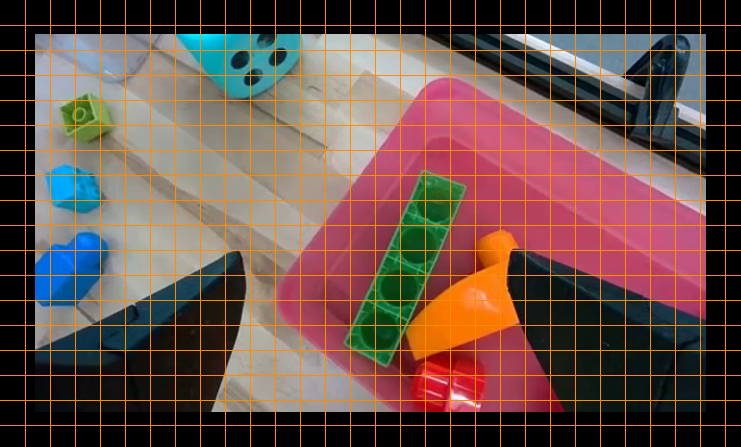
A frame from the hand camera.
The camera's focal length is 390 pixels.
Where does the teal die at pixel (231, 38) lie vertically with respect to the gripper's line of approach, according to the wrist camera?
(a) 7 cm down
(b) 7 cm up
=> (b)
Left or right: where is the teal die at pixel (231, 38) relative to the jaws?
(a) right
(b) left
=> (b)
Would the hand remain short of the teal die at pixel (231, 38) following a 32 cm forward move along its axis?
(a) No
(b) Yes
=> (a)
